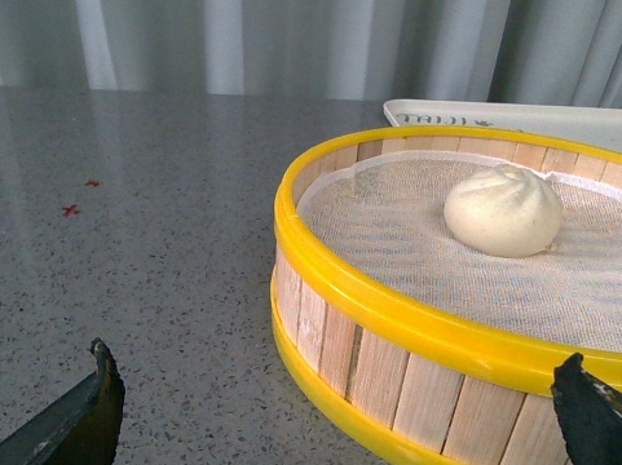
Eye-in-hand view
the yellow-rimmed steamer basket at (441, 392) target offset from the jaw tips - Right 2 in / down 2 in / forward 2 in.
